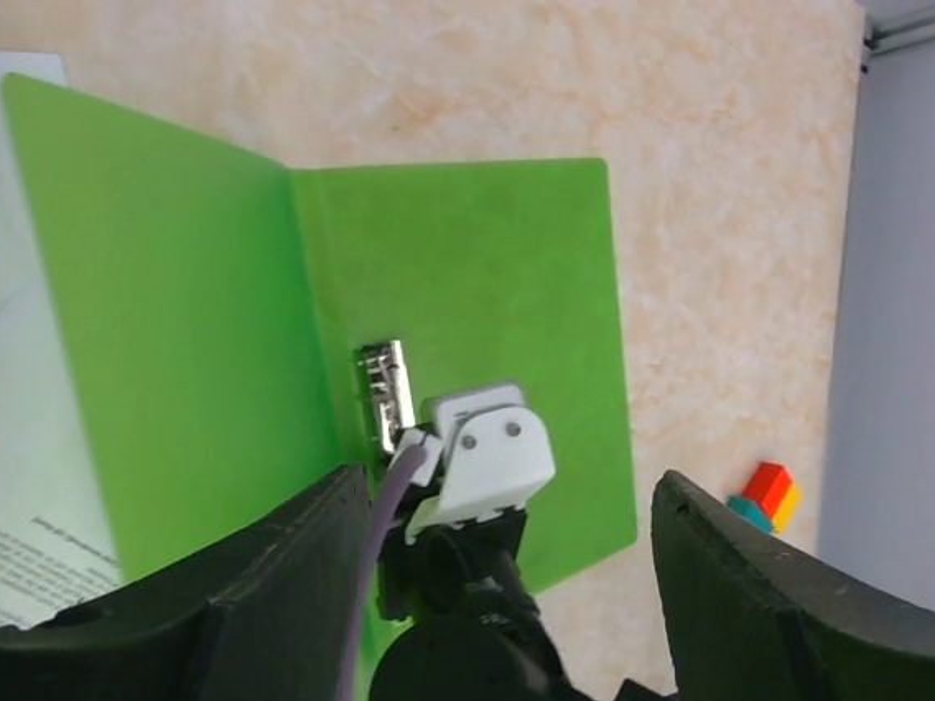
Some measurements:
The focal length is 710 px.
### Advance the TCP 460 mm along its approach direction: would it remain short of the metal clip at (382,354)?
nope

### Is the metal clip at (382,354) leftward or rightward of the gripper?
Left, no doubt.

